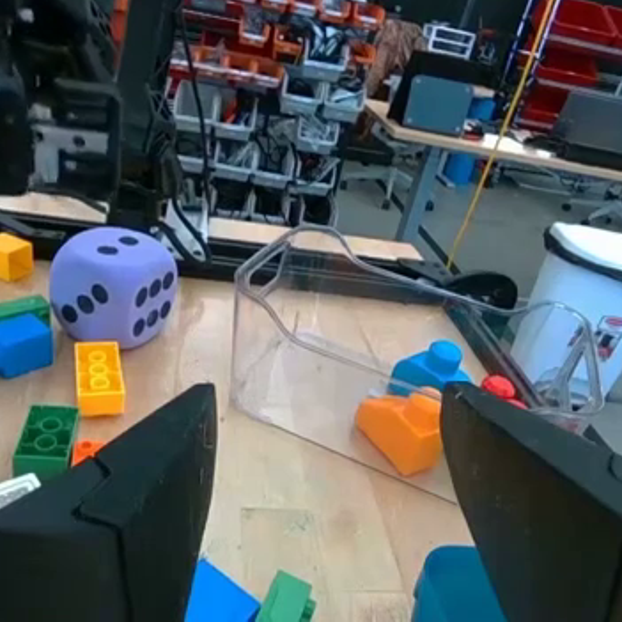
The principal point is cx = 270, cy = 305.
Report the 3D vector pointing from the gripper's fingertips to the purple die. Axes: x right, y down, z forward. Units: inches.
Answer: -5.3, -1.7, 13.2
